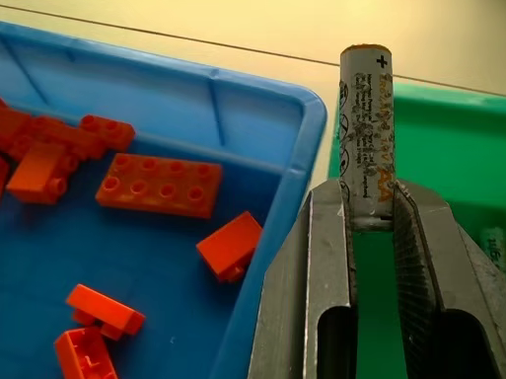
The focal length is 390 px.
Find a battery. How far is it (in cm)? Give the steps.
Pixel: (367, 114)
Edges: (339, 138), (394, 138)
Size in the image = 394 - 339 = 55 px
Real size ~ 1.5 cm
Distance = focal length * real size / size in the image = 390 * 1.5 / 55 = 10.6 cm
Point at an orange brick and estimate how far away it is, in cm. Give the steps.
Pixel: (139, 183)
Edges: (105, 178), (217, 192)
Size in the image = sqrt((217 - 105)**2 + (192 - 178)**2) = 113 px
Real size ~ 6.4 cm
Distance = focal length * real size / size in the image = 390 * 6.4 / 113 = 22.1 cm
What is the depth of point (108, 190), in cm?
21.3
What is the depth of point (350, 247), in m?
0.067
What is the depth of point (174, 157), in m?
0.237
